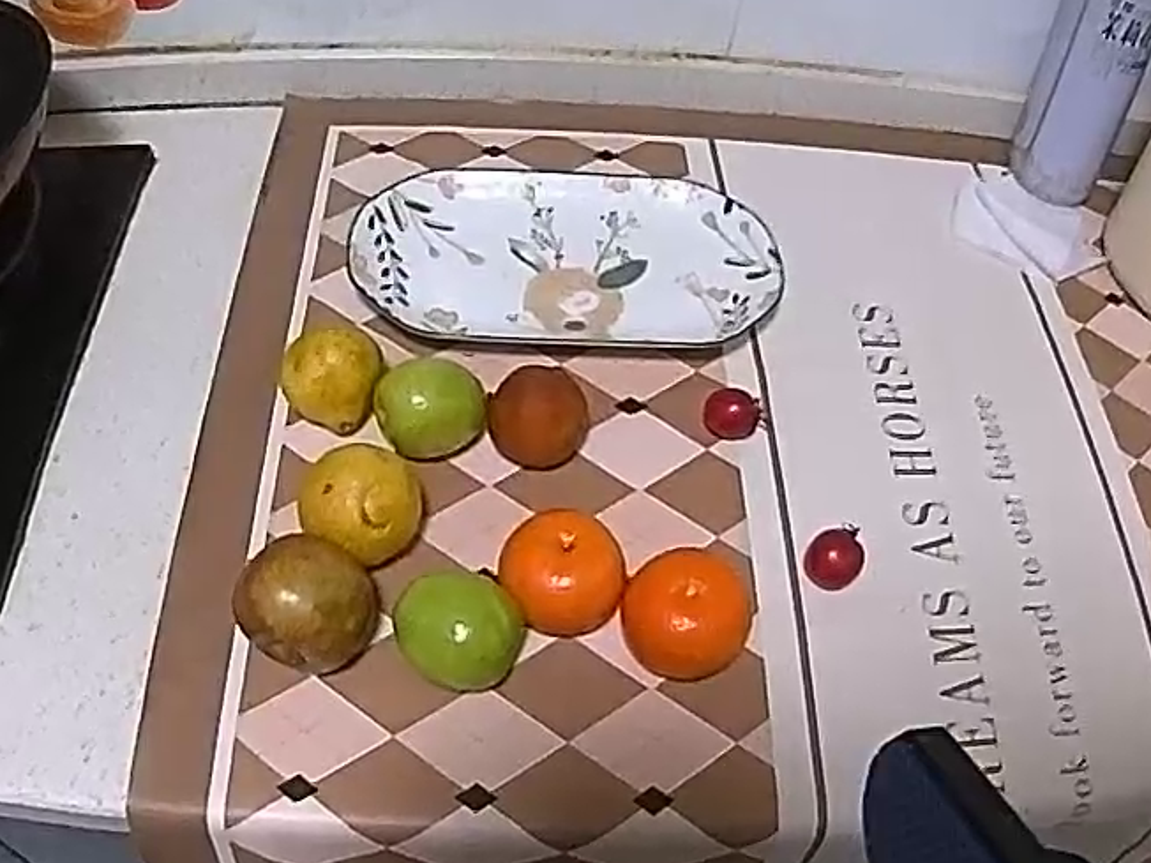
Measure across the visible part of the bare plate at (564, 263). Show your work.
True size ≈ 28.9 cm
Edge pixels: (344, 249), (785, 268)
Size in the image = √((785 − 344)² + (268 − 249)²) = 441 px
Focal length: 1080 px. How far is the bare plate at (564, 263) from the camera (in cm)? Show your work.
Depth = focal length × true size ÷ size in the image = 1080 × 28.9 ÷ 441 = 70.8 cm
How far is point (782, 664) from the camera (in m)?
0.529
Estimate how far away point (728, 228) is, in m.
0.710
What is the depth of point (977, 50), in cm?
76.4
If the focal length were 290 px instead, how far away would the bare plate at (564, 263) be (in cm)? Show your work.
Depth = focal length × true size ÷ size in the image = 290 × 28.9 ÷ 441 = 19.0 cm
